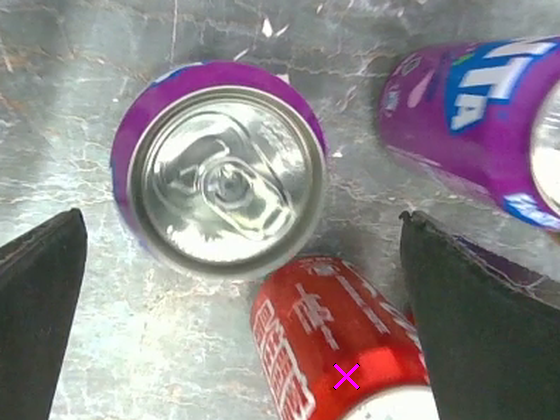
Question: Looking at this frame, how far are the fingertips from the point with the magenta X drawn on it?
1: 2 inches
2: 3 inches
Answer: 2

